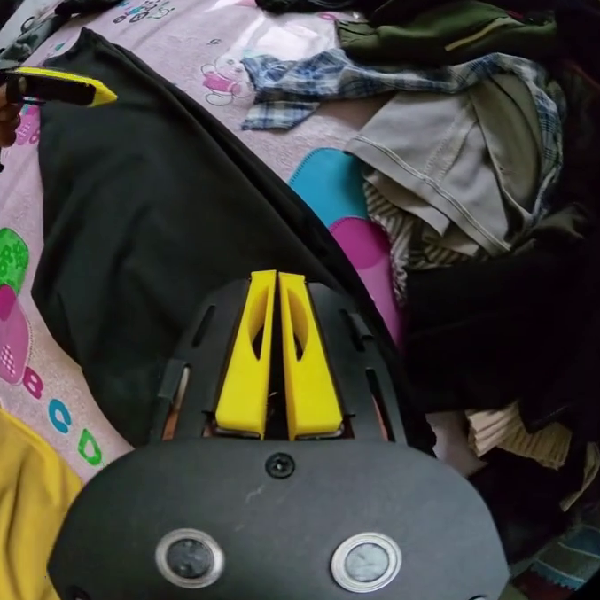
camera to the spot at pixel (429, 136) distance pls
=> The z-distance from the camera to the spot at pixel (429, 136) is 195 millimetres.
Compute the depth of the spot at pixel (198, 144) in camera coordinates.
=> The spot at pixel (198, 144) lies at roughly 209 millimetres from the camera.
How far from the camera would you say the spot at pixel (414, 193) is?
=> Along the camera's viewing axis, the spot at pixel (414, 193) is 203 millimetres out.
The spot at pixel (428, 347) is how far from the camera?
=> From the viewpoint of this photo, the spot at pixel (428, 347) is 207 millimetres away.
How far is the spot at pixel (429, 136) from the spot at pixel (414, 193)?
=> The spot at pixel (429, 136) and the spot at pixel (414, 193) are 68 millimetres apart.
What's the distance to the spot at pixel (461, 440) from the camera position?
=> The distance between the camera and the spot at pixel (461, 440) comes out to 245 millimetres.
